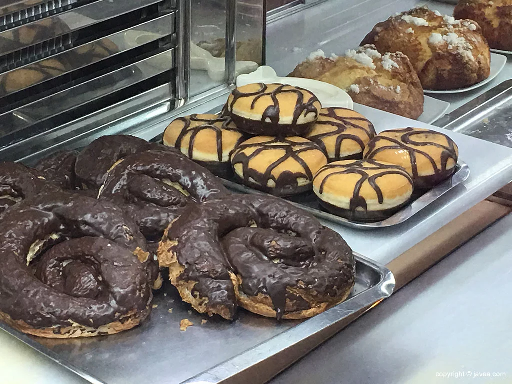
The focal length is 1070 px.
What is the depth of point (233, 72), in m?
1.194
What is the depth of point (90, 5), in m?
0.970
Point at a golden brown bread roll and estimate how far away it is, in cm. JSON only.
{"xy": [369, 79], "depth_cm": 120.1}
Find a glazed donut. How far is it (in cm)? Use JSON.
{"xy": [256, 259], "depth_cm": 83.1}
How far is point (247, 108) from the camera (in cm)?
103.1
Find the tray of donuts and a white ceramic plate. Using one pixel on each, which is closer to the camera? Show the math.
Tray of donuts: at (321, 155), depth ~ 101.7 cm
White ceramic plate: at (494, 72), depth ~ 134.8 cm
Compare the depths: 101.7 < 134.8
Closer to the camera: tray of donuts
